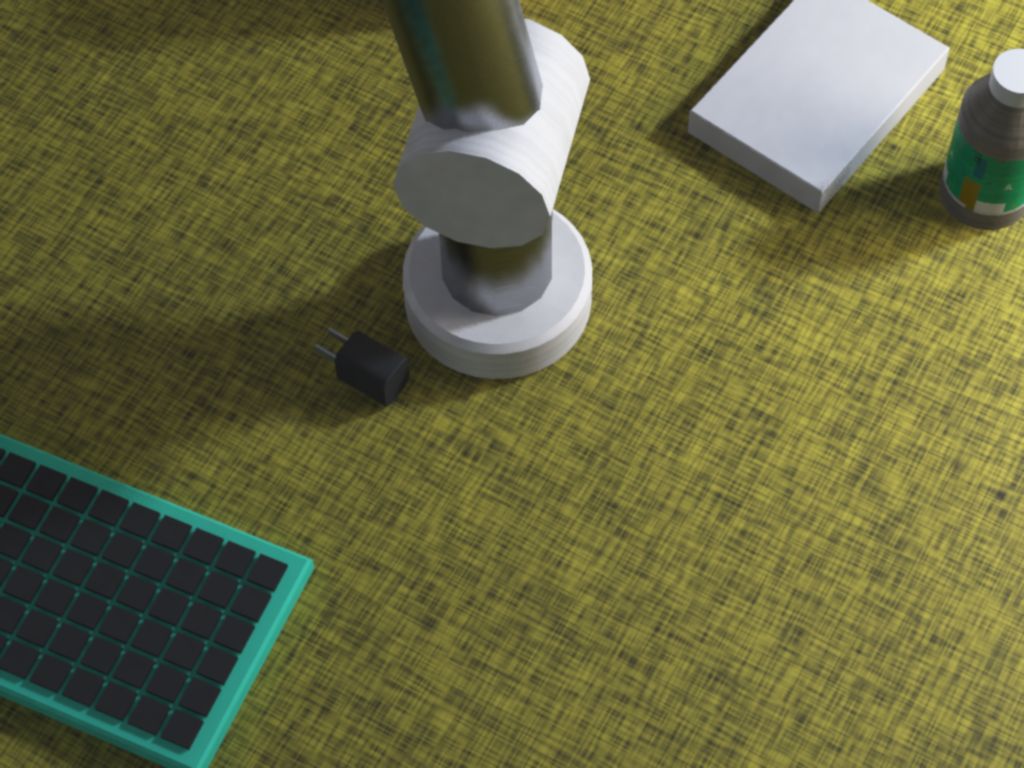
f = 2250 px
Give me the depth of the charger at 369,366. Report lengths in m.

Roughly 1.22 metres from the viewpoint.

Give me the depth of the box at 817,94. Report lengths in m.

Roughly 1.32 metres from the viewpoint.

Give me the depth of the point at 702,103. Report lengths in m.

Roughly 1.32 metres from the viewpoint.

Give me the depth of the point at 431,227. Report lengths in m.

Roughly 1.15 metres from the viewpoint.

